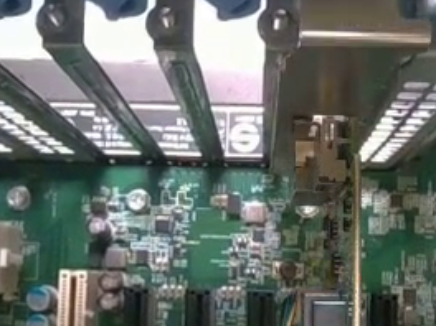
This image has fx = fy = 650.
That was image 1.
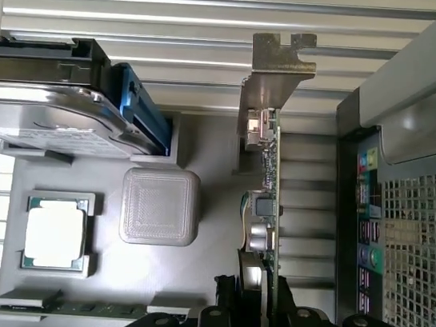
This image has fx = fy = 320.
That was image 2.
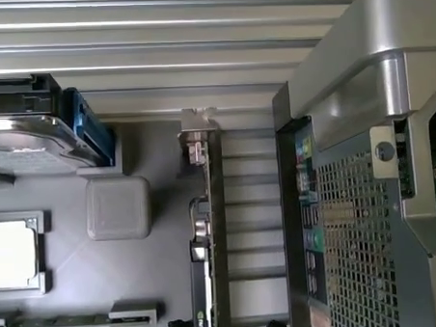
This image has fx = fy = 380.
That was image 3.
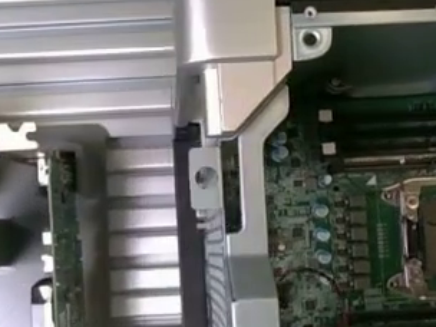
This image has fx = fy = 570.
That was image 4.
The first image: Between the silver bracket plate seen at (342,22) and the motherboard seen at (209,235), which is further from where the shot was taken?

The motherboard.

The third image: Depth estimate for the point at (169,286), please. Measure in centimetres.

30.2 centimetres.

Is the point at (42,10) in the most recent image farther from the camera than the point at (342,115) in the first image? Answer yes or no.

Yes.

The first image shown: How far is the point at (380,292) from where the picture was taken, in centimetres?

21.7 centimetres.

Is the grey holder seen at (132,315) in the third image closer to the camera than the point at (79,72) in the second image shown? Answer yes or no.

No.

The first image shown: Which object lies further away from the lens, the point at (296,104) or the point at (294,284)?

The point at (294,284).

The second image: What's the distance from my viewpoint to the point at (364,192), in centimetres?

22.9 centimetres.

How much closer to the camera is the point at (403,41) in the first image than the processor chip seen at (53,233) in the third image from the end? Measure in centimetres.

12.4 centimetres.

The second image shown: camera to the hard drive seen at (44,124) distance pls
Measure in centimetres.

15.4 centimetres.

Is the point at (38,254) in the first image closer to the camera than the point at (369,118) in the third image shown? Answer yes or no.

No.

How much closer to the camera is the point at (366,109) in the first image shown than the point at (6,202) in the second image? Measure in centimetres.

11.3 centimetres.

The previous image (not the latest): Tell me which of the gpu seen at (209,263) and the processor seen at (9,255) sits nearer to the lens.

The gpu.

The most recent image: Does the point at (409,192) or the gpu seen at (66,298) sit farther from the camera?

The point at (409,192).

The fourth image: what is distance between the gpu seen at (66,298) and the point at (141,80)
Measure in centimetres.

15.7 centimetres.

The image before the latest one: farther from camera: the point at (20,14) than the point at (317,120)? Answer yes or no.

Yes.

